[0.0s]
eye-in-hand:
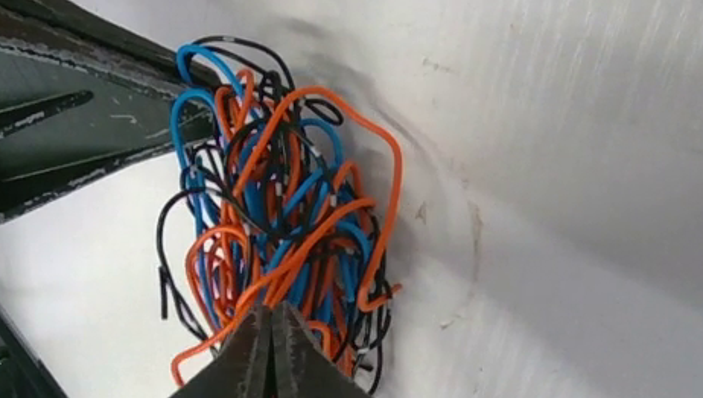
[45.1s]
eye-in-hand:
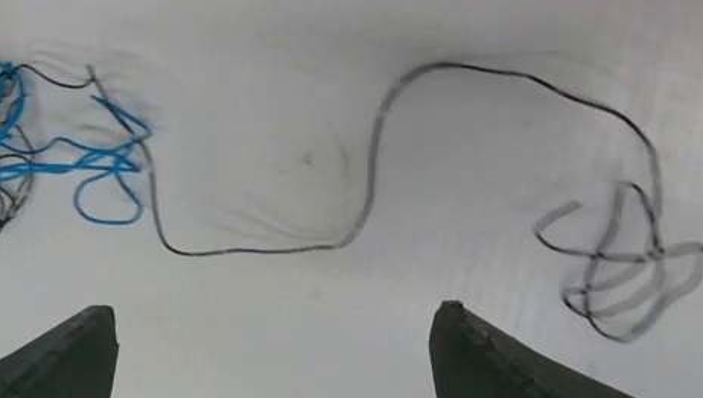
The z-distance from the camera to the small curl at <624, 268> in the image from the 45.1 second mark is 0.26 meters.
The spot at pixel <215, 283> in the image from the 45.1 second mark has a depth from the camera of 0.30 meters.
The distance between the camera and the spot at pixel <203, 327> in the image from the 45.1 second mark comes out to 0.31 meters.
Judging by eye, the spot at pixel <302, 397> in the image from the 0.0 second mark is 0.09 meters from the camera.
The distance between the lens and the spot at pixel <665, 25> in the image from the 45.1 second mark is 0.24 meters.
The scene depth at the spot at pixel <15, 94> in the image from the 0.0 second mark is 0.16 meters.
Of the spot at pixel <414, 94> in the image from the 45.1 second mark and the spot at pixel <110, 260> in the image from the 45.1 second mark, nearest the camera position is the spot at pixel <414, 94> in the image from the 45.1 second mark.
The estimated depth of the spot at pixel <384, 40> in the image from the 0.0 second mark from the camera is 0.17 meters.
